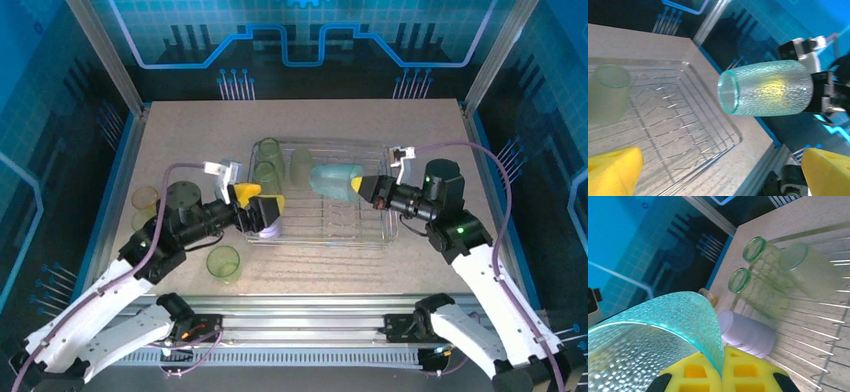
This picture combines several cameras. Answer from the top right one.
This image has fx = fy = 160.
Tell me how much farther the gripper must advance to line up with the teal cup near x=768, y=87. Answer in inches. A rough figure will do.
approximately 4 inches
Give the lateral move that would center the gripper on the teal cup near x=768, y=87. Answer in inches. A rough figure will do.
right by 2 inches
